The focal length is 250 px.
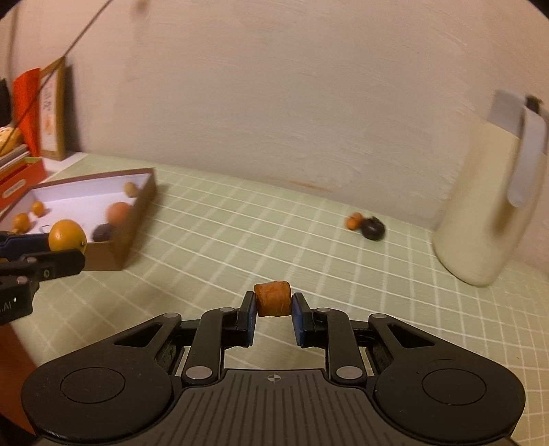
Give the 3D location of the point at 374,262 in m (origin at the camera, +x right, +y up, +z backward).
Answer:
(0.136, -0.034, -0.321)

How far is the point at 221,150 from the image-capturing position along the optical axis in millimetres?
490

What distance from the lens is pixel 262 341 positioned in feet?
0.74

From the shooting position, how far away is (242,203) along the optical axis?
413mm

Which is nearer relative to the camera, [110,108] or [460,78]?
[460,78]

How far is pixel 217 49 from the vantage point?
37.1 centimetres

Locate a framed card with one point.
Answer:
[53, 113]

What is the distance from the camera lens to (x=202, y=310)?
0.812 ft

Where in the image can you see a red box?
[21, 178]

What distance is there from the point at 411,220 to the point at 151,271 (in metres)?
0.43

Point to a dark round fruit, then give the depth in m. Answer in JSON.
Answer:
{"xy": [373, 228], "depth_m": 0.351}

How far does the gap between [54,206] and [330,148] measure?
21.54 inches

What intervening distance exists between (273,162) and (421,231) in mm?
296

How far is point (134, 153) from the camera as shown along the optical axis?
1.886ft

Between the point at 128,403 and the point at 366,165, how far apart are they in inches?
17.30

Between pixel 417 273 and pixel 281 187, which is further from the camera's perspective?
pixel 281 187

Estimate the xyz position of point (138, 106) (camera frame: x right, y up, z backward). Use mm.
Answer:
(-315, 309, -493)

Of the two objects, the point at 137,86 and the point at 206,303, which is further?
the point at 137,86

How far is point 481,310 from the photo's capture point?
25.2cm

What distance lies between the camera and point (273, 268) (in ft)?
1.00
